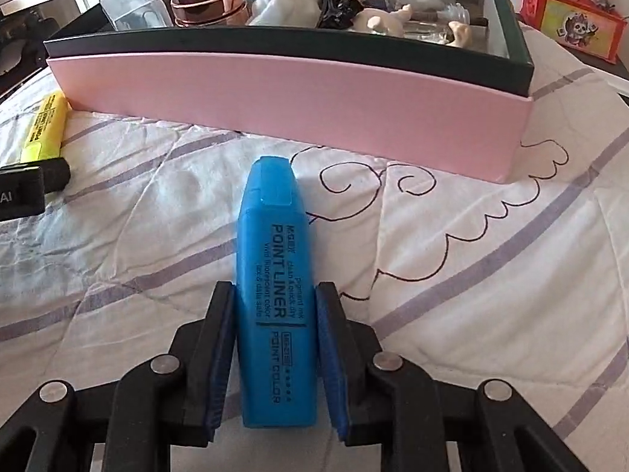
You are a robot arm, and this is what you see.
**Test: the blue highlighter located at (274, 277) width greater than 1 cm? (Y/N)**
Y

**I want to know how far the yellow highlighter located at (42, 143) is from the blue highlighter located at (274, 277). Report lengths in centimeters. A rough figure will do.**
17 cm

